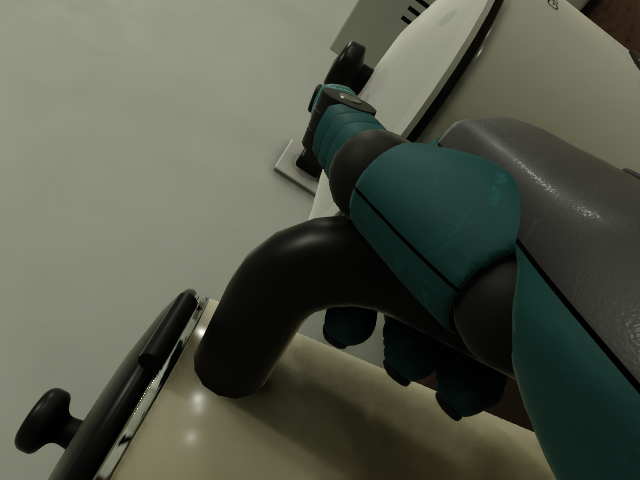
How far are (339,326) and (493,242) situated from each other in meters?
0.059

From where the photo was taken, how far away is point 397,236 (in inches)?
3.72

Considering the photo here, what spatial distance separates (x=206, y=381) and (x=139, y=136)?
54.4 cm

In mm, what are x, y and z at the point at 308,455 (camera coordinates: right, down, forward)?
(-3, 63, 146)

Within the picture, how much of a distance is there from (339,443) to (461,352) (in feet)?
0.162

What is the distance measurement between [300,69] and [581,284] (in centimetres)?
91.6

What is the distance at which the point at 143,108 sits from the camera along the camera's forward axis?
0.658 meters

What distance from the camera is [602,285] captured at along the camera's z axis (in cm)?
6.2

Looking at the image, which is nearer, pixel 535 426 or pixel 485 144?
pixel 535 426

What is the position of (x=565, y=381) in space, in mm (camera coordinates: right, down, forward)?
(30, 17, 62)

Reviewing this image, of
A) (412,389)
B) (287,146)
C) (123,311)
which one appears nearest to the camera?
(412,389)

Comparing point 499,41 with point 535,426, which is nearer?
point 535,426

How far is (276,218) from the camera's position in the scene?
2.171ft

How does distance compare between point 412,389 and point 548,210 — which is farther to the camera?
point 412,389

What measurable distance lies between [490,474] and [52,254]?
44.8 centimetres

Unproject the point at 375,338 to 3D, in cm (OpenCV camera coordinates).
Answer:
(6.9, 12.3, 62.5)

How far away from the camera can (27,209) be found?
49.5 centimetres

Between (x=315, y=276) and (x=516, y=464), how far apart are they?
115 millimetres

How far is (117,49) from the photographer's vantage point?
701 millimetres

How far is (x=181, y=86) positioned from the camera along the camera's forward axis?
0.723m

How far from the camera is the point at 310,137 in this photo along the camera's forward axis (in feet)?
0.469

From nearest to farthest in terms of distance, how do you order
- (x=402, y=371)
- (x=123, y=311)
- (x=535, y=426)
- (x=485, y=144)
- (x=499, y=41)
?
(x=535, y=426)
(x=485, y=144)
(x=402, y=371)
(x=499, y=41)
(x=123, y=311)

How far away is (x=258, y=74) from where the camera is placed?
841 millimetres
